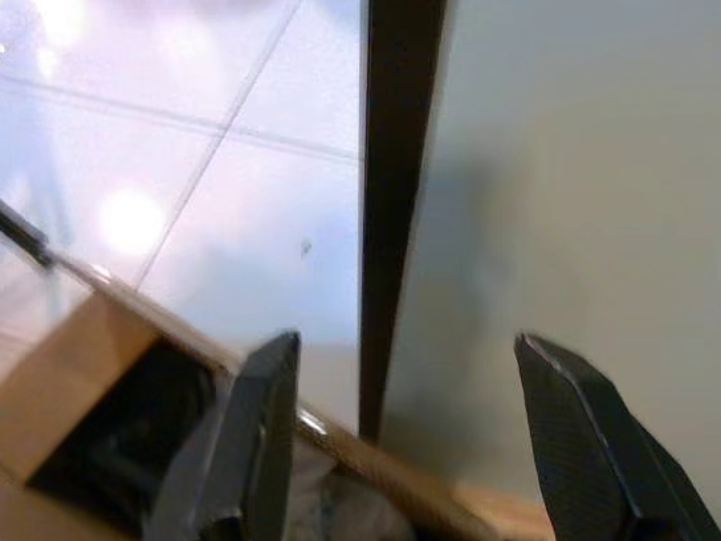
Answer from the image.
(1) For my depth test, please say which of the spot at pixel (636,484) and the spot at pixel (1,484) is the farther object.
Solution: spot at pixel (1,484)
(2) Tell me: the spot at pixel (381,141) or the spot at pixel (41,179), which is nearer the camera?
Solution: spot at pixel (381,141)
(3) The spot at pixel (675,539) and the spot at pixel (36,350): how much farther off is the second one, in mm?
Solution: 412
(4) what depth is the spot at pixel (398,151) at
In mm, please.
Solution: 190
